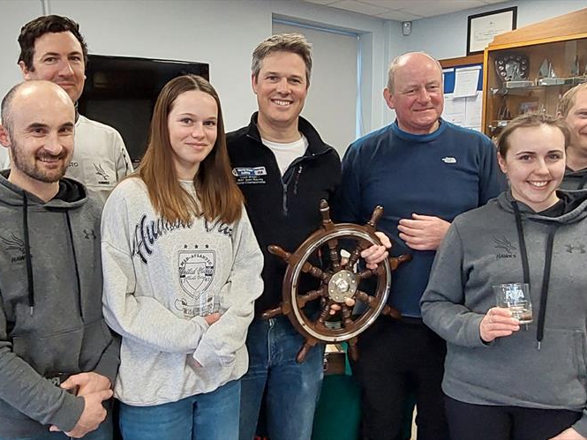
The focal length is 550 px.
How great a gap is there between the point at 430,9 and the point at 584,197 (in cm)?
347

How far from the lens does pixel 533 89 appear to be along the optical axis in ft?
12.5

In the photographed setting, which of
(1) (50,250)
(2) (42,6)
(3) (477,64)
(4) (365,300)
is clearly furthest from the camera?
(3) (477,64)

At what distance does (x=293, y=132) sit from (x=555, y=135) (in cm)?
76

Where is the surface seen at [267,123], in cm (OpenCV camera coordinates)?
(-8, -30, 171)

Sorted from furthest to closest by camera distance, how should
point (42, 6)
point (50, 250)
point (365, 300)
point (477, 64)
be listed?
point (477, 64) > point (42, 6) > point (365, 300) > point (50, 250)

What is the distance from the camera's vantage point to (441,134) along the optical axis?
1.81m

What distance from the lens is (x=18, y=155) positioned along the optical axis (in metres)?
1.29

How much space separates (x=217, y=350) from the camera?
4.40ft

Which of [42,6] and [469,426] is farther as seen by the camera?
[42,6]

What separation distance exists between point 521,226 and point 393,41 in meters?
4.02

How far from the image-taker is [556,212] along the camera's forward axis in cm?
143

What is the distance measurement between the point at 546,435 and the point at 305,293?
747 mm

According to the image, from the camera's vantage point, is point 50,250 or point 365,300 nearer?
point 50,250

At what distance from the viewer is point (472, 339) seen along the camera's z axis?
138 cm

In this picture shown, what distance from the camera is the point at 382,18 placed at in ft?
16.0

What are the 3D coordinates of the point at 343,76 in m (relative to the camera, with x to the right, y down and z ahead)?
(0.46, -1.31, 5.02)

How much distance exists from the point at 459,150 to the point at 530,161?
0.38 m

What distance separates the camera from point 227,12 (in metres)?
3.93

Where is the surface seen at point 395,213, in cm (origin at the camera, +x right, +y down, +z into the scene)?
(33, -2, 179)

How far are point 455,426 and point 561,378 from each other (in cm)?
31

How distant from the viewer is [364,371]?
1759 millimetres

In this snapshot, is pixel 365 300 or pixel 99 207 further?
pixel 365 300
